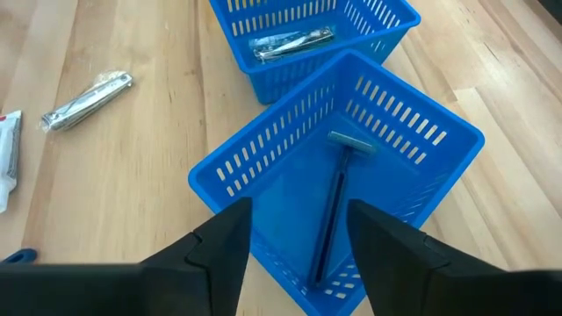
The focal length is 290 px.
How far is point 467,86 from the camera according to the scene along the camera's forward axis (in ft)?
0.880

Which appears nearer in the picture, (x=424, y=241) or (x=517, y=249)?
(x=424, y=241)

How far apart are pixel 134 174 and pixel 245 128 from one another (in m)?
0.110

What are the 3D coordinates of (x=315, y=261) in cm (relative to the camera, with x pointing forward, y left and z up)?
(19.4, -2.5, -7.0)

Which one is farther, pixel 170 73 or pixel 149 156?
pixel 170 73

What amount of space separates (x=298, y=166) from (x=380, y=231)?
15.2 centimetres

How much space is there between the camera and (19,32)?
30.2cm

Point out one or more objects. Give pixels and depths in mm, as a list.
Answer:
- table (133,176): 226 mm
- blue basket (264,167): 217 mm
- razor (334,197): 210 mm

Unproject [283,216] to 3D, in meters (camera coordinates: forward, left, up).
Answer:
(0.209, -0.003, -0.042)

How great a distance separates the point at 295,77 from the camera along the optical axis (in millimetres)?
232

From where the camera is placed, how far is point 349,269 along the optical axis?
0.592 ft

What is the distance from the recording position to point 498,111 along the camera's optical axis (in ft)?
0.838

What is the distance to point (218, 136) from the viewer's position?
0.798 feet

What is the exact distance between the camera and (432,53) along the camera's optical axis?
28.8cm

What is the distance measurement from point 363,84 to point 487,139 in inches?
4.86

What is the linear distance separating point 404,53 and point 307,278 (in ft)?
0.781

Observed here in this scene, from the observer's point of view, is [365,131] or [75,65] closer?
[365,131]

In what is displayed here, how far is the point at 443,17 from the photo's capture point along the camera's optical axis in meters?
0.314
